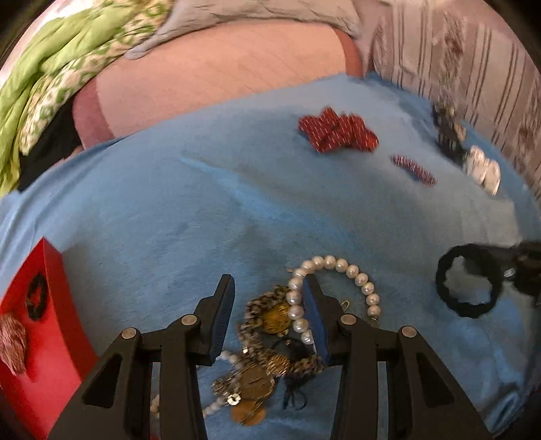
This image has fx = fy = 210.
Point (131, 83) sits 28.0 centimeters from the camera.
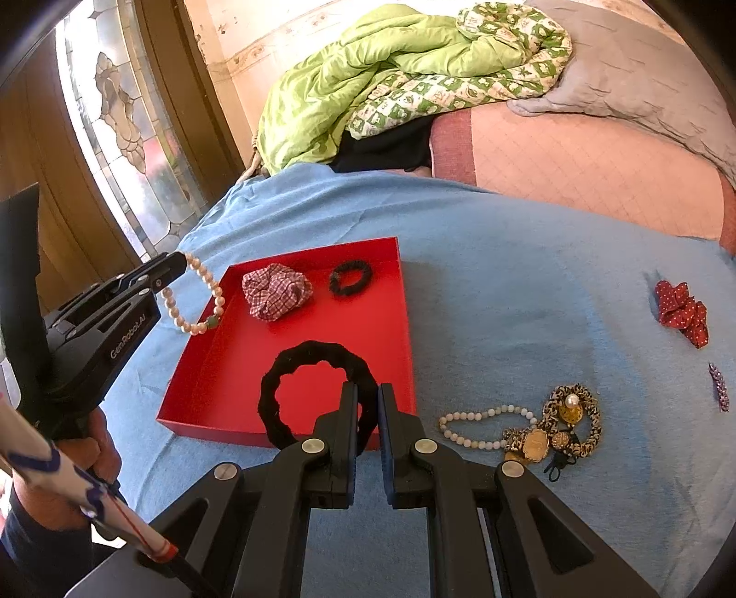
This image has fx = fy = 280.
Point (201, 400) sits 25.1 centimeters from the camera.
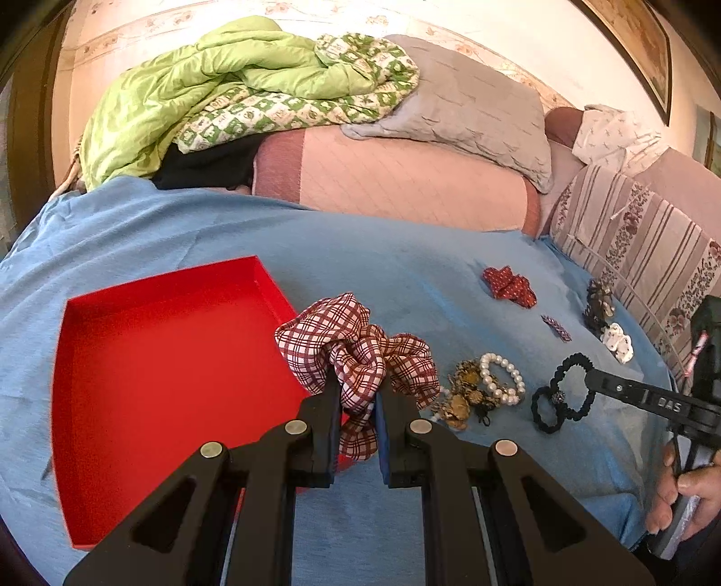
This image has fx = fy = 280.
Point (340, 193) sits 55.3 centimeters from the camera.
